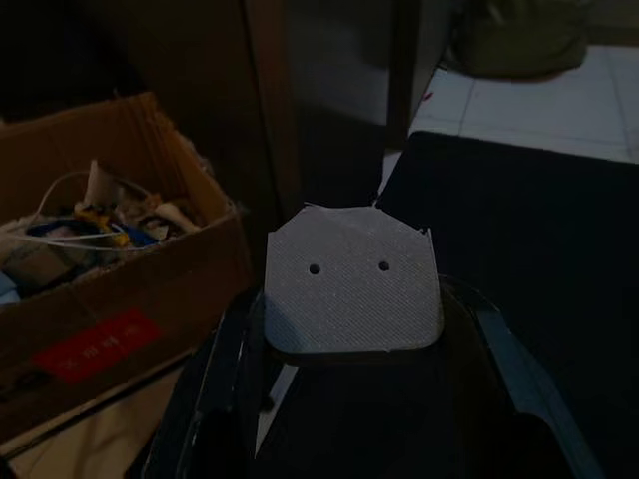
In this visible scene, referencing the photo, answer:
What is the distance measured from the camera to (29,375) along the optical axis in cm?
36.4

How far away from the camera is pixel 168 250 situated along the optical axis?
1.173 ft

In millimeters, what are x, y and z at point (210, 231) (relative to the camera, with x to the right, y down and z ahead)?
(-99, -2, 370)

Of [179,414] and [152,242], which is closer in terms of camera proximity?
[179,414]

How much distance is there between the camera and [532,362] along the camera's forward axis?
2.90 inches

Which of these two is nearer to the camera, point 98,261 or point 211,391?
point 211,391

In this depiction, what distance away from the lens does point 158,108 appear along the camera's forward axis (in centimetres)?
54.4

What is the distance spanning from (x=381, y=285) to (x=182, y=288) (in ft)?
1.098

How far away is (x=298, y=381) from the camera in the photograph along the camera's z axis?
826 mm

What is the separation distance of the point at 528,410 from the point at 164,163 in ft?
2.104

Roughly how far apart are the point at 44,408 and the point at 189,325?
0.511 ft

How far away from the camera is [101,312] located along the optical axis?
361 mm

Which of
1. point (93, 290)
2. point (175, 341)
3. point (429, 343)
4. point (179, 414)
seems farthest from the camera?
point (175, 341)

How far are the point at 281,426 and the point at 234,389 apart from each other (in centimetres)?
77.6

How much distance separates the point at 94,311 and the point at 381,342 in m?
0.339

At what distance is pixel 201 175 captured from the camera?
1.510ft

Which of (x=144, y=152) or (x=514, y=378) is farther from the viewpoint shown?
(x=144, y=152)

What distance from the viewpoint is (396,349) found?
9.5cm

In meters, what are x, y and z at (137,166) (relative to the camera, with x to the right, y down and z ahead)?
(-0.276, -0.101, 0.614)

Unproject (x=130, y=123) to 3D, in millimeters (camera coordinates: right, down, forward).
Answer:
(-269, -155, 576)

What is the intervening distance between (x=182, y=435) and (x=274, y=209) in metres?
0.708

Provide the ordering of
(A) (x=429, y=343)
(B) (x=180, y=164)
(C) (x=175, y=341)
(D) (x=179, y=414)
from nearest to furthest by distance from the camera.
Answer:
(D) (x=179, y=414) < (A) (x=429, y=343) < (C) (x=175, y=341) < (B) (x=180, y=164)

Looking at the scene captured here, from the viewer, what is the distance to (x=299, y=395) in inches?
31.69
